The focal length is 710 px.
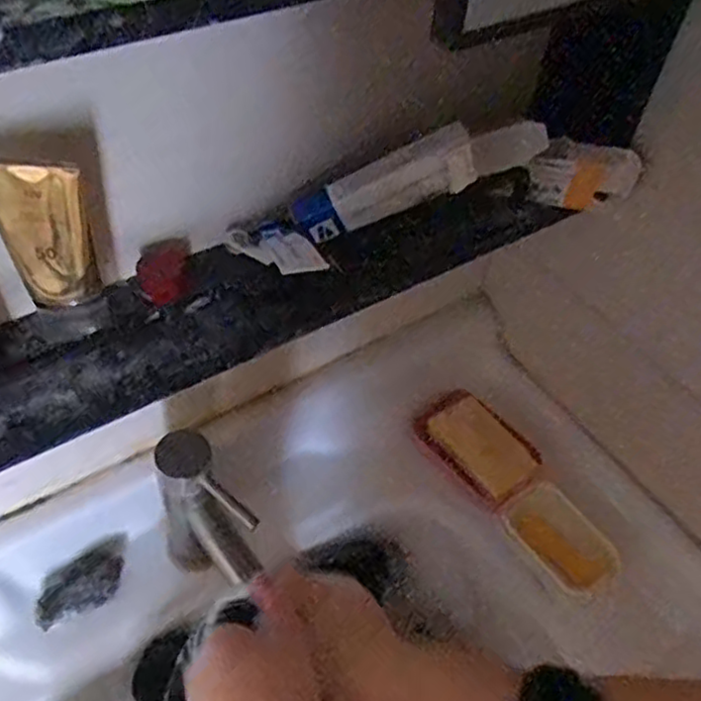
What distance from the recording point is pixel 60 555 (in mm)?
648

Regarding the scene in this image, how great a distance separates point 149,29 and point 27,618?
539mm

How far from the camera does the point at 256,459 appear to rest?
0.716m

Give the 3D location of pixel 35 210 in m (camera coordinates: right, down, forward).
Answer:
(-0.167, -0.074, 0.376)

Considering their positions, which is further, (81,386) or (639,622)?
(639,622)

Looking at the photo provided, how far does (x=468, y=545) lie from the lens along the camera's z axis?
2.391 feet

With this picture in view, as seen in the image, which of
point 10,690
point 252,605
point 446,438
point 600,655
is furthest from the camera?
point 446,438

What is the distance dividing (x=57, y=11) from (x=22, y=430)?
250mm

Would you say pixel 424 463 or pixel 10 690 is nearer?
pixel 10 690

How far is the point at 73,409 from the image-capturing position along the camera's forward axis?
0.437 metres

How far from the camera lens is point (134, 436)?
0.664 meters

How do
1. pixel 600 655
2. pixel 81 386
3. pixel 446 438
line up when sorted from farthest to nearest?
pixel 446 438 > pixel 600 655 > pixel 81 386

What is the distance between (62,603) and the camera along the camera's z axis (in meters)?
0.643

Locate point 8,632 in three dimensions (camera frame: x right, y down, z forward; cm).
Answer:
(-29.8, 24.5, 62.0)

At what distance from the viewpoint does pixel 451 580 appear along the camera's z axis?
28.35 inches

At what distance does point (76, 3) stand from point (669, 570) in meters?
0.682

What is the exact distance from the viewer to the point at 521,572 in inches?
28.18

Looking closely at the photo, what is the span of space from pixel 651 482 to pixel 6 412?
58.8cm

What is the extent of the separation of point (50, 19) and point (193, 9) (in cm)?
5.8

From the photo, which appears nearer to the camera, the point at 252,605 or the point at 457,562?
the point at 252,605

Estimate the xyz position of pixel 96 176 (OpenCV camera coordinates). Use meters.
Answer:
(-0.156, -0.106, 0.436)

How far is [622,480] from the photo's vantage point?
2.396 feet

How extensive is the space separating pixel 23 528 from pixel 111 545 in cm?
8.0
